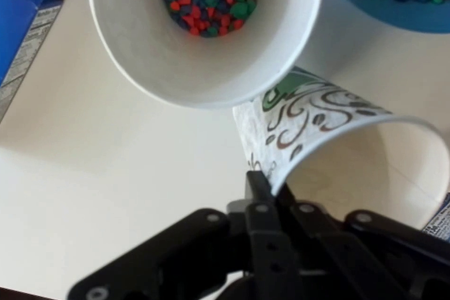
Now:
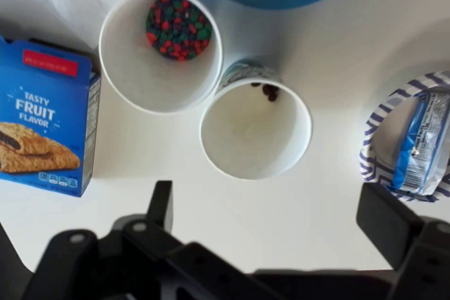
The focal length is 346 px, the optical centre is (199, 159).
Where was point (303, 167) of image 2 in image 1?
hidden
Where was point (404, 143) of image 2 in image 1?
hidden
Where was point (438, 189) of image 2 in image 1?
hidden
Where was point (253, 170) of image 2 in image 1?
hidden
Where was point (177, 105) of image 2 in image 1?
[188, 97]
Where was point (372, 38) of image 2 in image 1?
[423, 109]
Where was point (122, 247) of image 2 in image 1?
on the gripper
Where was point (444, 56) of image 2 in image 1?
out of view
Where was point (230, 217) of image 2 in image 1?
hidden
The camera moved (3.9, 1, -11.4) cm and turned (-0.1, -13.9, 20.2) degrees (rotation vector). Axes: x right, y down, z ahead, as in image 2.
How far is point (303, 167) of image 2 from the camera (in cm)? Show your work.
In image 1: hidden, so can't triangulate
Estimated depth ≈ 41.2 cm
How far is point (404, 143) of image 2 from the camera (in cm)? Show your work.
In image 1: hidden, so can't triangulate
Estimated depth ≈ 36.6 cm
